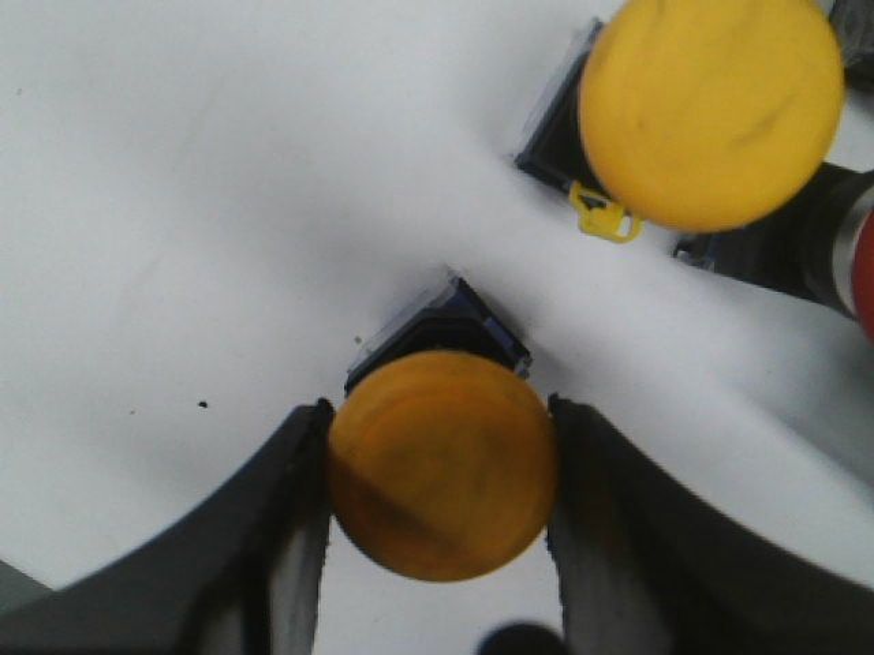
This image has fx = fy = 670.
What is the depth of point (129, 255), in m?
0.174
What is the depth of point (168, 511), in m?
0.187
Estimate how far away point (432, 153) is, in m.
0.171
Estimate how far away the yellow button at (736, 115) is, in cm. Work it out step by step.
Actual size ≈ 3.8 cm
Edge pixels: (581, 115), (839, 115)
Size in the image = 839 − 581 = 258 px
Depth = focal length × actual size / size in the image = 670 × 3.8 / 258 = 9.9 cm
